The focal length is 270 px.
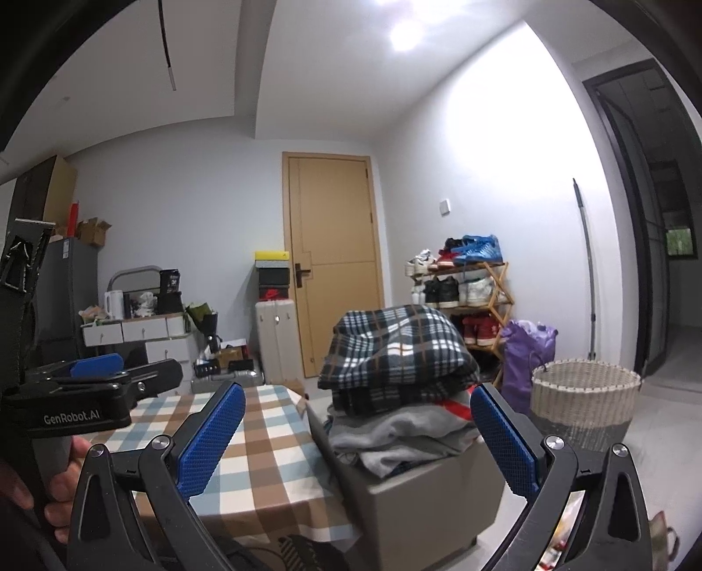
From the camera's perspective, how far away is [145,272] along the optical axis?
1757 mm

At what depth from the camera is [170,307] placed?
1.613m

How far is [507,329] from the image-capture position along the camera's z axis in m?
1.065

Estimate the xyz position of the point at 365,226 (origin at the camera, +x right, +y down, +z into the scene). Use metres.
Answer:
(0.083, -0.752, 2.658)

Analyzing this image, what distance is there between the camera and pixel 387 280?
2.685m

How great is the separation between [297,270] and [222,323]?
0.811m

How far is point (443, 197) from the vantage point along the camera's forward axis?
1793mm

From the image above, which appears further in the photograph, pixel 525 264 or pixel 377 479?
pixel 525 264

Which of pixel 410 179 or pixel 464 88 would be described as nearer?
pixel 464 88

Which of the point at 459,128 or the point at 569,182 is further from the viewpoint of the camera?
the point at 459,128

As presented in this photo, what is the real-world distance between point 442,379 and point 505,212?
1305 millimetres

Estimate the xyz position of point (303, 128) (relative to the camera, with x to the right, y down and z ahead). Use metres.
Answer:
(-0.517, -1.667, 2.199)

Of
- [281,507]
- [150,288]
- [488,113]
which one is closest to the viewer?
[281,507]

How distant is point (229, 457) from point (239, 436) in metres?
0.095

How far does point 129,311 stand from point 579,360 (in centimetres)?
260.0

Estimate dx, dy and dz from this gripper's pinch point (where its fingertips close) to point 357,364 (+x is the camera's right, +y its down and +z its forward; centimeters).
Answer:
(-0.1, 5.5, 26.4)

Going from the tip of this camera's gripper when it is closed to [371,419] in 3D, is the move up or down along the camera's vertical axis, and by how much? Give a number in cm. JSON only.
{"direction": "down", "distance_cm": 13.5}

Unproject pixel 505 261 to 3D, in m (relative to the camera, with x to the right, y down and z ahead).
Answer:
(0.825, -0.225, 1.346)

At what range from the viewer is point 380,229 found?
269.0 cm

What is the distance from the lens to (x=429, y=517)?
34.5 cm

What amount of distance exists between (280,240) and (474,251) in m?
1.665

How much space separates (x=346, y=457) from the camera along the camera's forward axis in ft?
1.199

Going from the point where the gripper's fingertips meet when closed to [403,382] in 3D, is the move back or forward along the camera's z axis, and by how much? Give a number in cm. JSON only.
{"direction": "forward", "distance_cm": 23.6}

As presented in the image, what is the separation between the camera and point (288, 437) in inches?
21.90

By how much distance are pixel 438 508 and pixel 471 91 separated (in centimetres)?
206.6

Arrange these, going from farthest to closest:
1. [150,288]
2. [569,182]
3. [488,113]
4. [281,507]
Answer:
[150,288] > [488,113] > [569,182] > [281,507]

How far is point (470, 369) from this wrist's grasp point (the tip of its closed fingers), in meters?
0.290
